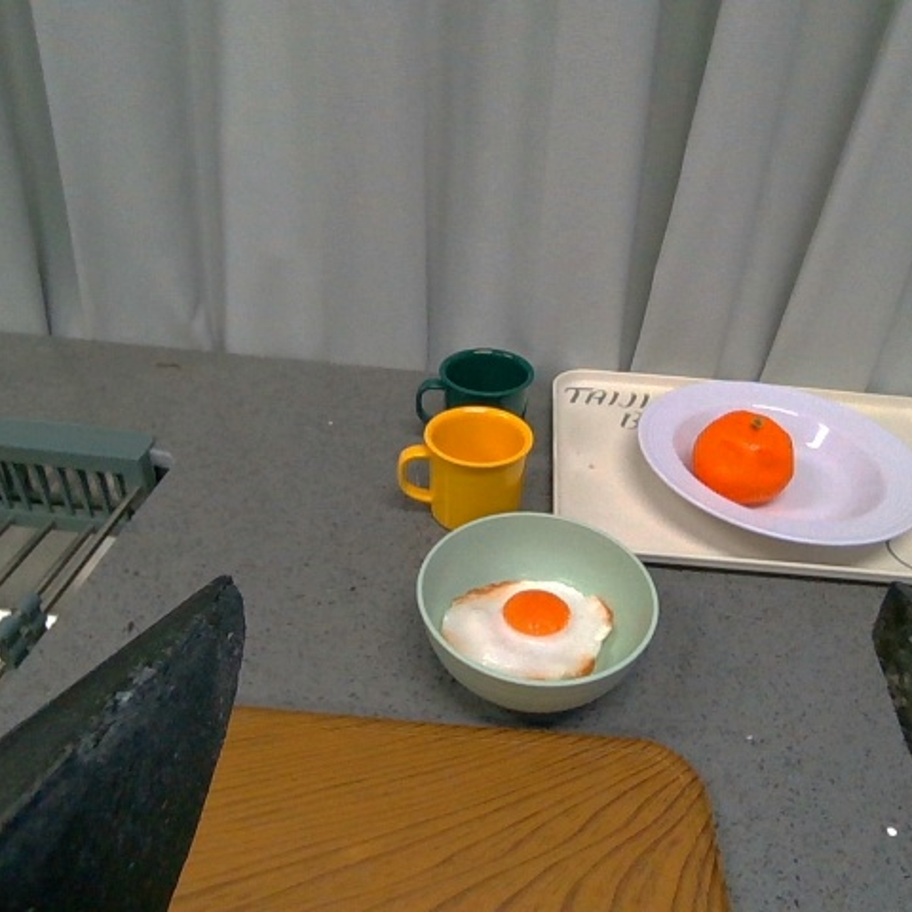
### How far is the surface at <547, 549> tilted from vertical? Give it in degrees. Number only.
26

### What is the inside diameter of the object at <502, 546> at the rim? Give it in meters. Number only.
0.129

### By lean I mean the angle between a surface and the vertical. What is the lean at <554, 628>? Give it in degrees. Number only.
83

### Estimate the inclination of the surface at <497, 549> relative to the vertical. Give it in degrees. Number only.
24

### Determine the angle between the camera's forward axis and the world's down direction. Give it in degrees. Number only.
57

